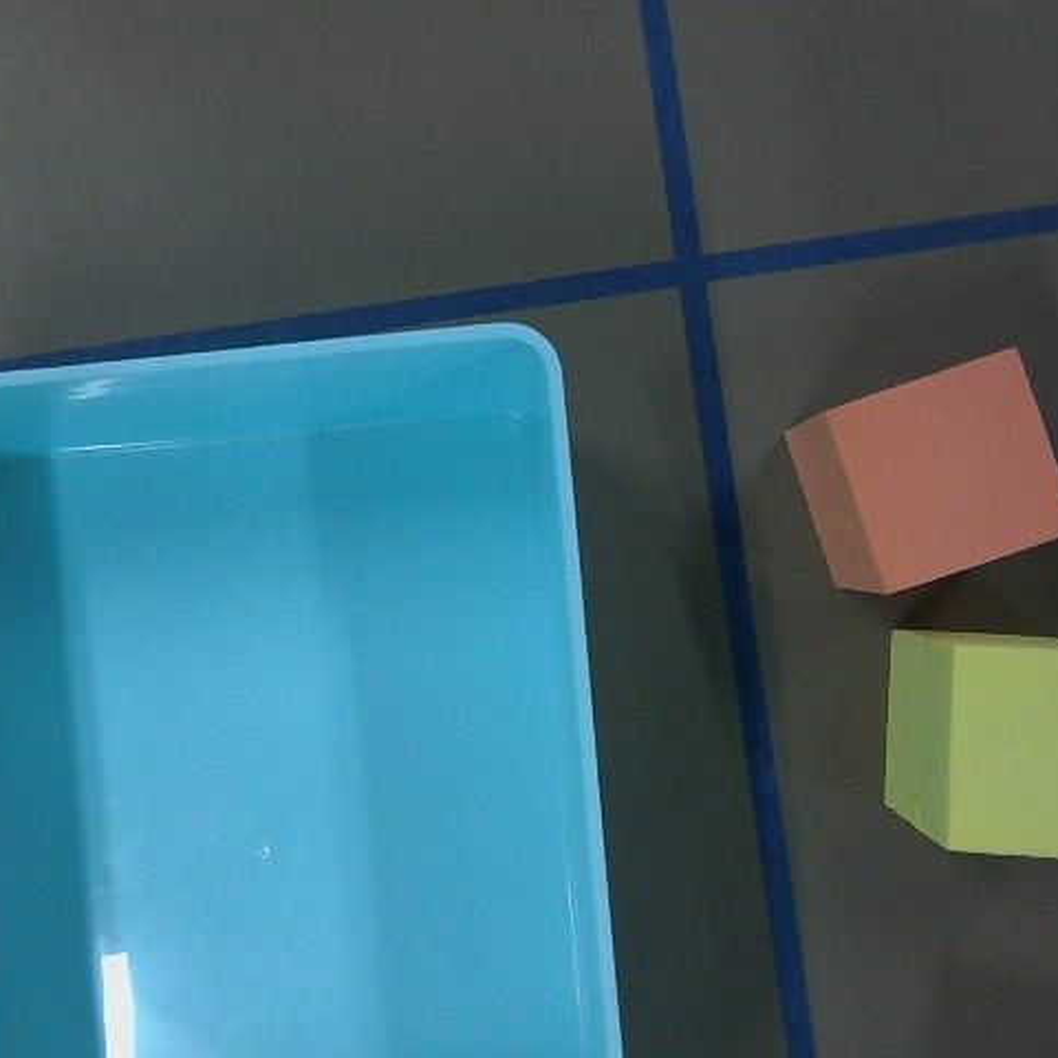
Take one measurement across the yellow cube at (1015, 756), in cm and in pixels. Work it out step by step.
Physical size ≈ 6.7 cm
Endpoints: (1010, 855), (1022, 637)
Size in pixels = √((1022 − 1010)² + (855 − 637)²) = 218 px
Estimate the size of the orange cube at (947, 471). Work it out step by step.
Physical size ≈ 7.8 cm
Endpoints: (813, 516), (1047, 438)
Size in pixels = √((1047 − 813)² + (516 − 438)²) = 247 px
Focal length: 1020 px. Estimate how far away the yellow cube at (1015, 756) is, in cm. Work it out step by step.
Distance = focal length × physical size / size in pixels = 1020 × 6.7 / 218 = 31.3 cm
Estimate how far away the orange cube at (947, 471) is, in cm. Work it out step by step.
Distance = focal length × physical size / size in pixels = 1020 × 7.8 / 247 = 32.2 cm
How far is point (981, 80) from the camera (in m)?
0.373
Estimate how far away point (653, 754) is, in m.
0.375
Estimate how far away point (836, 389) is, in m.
0.374
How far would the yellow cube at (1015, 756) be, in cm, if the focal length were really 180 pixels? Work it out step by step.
Distance = focal length × physical size / size in pixels = 180 × 6.7 / 218 = 5.5 cm
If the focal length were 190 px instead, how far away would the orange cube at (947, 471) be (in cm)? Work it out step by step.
Distance = focal length × physical size / size in pixels = 190 × 7.8 / 247 = 6.0 cm
